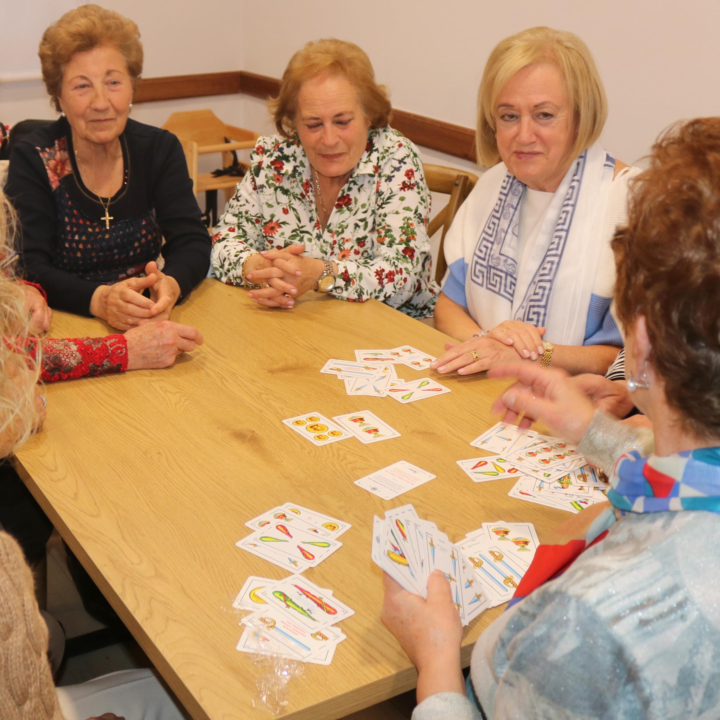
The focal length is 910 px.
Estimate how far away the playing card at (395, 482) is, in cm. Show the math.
Opposite edges: (354, 483), (435, 476)
Actual size ≈ 15.5 cm
Size in pixels = √((435 - 354)² + (483 - 476)²) = 81 px
Depth = focal length × actual size / size in pixels = 910 × 15.5 / 81 = 174.1 cm
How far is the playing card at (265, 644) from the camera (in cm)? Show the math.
Opposite edges: (236, 646), (302, 656)
Actual size ≈ 9.6 cm
Size in pixels = √((302 - 236)² + (656 - 646)²) = 67 px
Depth = focal length × actual size / size in pixels = 910 × 9.6 / 67 = 130.4 cm
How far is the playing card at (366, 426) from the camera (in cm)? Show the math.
Opposite edges: (333, 419), (399, 436)
Actual size ≈ 14.7 cm
Size in pixels = √((399 - 333)² + (436 - 419)²) = 68 px
Depth = focal length × actual size / size in pixels = 910 × 14.7 / 68 = 196.7 cm
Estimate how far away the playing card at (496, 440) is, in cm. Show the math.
Opposite edges: (470, 443), (522, 429)
Actual size ≈ 11.3 cm
Size in pixels = √((522 - 470)² + (443 - 429)²) = 54 px
Depth = focal length × actual size / size in pixels = 910 × 11.3 / 54 = 190.4 cm
